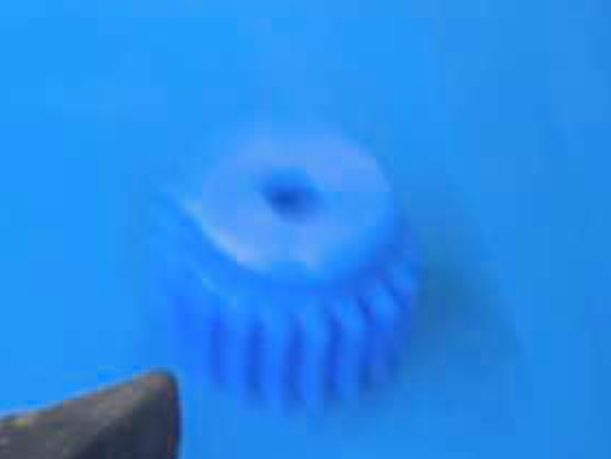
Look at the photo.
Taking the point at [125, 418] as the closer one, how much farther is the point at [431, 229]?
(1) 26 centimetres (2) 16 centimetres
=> (1) 26 centimetres
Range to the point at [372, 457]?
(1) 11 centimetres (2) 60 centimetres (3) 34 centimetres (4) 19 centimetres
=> (3) 34 centimetres
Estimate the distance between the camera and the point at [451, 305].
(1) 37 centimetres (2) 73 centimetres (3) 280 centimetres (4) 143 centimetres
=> (1) 37 centimetres
